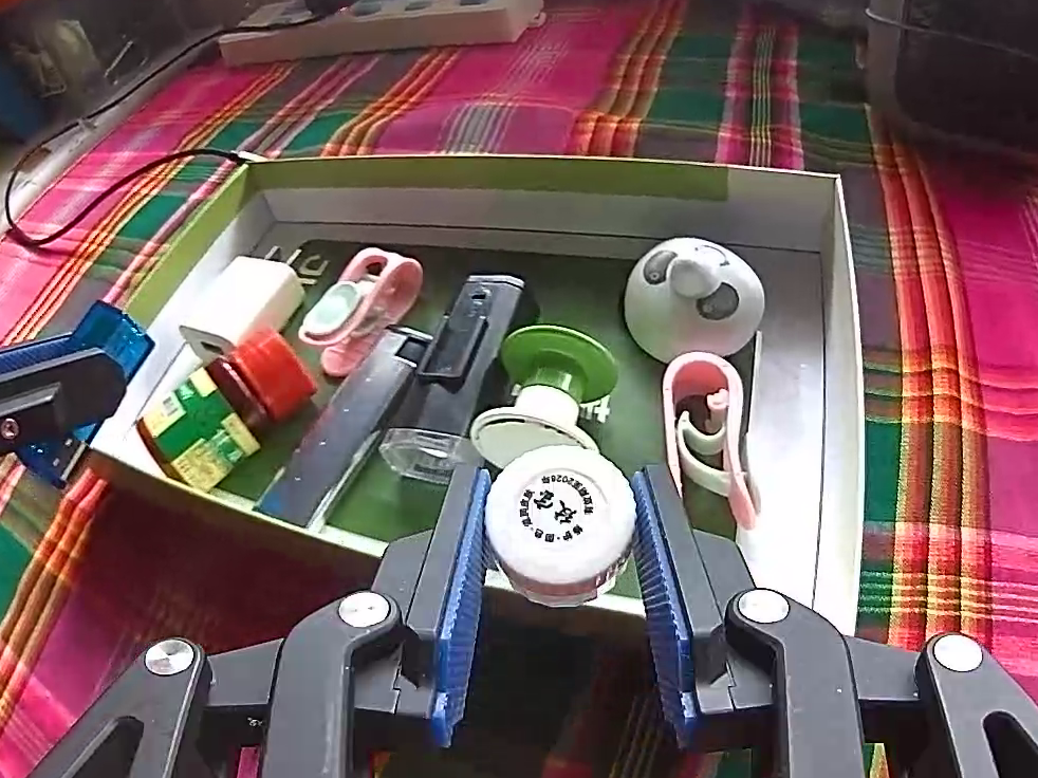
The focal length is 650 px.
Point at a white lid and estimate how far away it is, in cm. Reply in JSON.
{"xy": [560, 511], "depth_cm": 10.9}
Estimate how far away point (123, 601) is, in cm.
16.2
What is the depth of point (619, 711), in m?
0.14
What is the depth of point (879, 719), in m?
0.06
